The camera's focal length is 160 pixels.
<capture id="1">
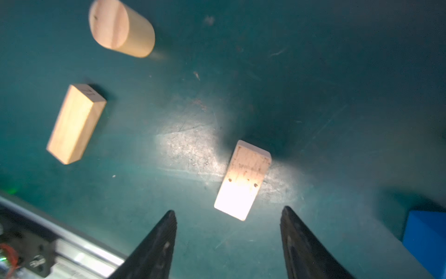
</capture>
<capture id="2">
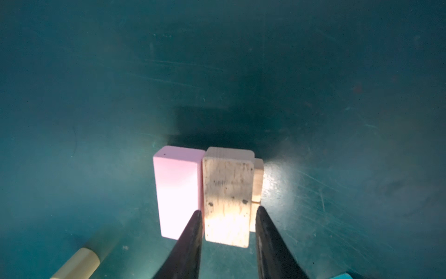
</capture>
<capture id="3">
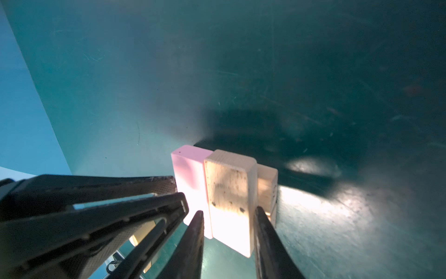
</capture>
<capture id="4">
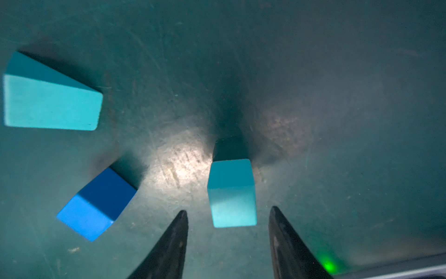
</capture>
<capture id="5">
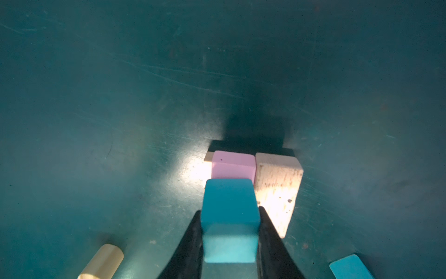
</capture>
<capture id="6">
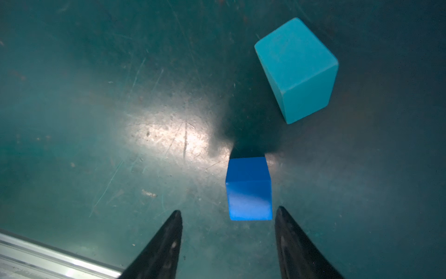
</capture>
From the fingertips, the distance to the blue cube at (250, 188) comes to 0.024 m.
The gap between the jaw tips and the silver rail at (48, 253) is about 0.264 m.
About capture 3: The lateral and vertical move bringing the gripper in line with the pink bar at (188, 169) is 0.022 m left and 0.019 m up.
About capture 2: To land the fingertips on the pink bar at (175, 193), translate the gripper 0.028 m left, 0.012 m up and 0.007 m forward.
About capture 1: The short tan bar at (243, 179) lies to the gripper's right.
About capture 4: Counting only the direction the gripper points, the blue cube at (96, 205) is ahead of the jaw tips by 0.011 m.
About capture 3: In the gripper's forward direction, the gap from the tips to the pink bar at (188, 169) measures 0.020 m.
